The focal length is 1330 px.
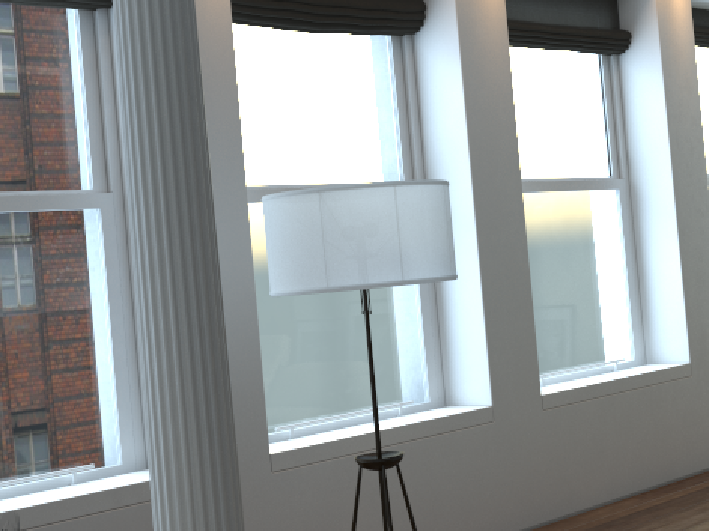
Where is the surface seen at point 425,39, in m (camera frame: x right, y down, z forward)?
(0.37, -1.18, 6.95)

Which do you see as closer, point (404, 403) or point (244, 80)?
point (244, 80)

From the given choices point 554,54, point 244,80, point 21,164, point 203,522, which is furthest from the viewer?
point 554,54

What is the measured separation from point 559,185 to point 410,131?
1221 mm

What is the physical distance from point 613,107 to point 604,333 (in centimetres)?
143

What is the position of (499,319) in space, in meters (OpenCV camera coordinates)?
(0.74, 0.28, 6.85)

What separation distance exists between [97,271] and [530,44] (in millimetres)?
3108

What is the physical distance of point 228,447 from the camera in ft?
8.75

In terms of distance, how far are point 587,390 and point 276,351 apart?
196cm

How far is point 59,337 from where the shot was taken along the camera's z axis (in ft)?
18.1

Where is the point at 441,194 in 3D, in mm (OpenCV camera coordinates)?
(318, -257, 4842)

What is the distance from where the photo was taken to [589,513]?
7172mm

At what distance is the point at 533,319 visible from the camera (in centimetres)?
704

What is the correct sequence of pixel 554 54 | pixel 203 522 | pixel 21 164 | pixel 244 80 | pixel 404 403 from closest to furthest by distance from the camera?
pixel 203 522 → pixel 21 164 → pixel 244 80 → pixel 404 403 → pixel 554 54

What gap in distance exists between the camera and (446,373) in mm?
6995

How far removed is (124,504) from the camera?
5.30 m

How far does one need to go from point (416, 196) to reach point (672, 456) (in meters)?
3.78

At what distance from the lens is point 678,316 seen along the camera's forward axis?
807cm

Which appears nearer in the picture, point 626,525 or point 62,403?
point 62,403

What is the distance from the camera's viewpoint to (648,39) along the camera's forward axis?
8.10 metres

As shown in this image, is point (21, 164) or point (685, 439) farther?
point (685, 439)

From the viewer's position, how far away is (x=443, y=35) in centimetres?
686

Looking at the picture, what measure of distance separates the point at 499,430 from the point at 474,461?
0.23 meters
